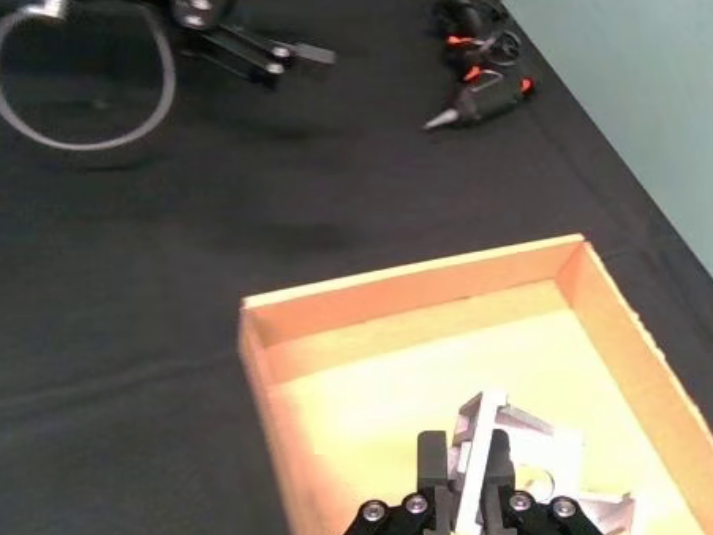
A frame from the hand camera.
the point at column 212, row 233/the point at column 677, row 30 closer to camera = The point at column 212, row 233.
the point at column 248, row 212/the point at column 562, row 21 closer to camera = The point at column 248, row 212.
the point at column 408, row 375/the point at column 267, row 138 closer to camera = The point at column 408, row 375.
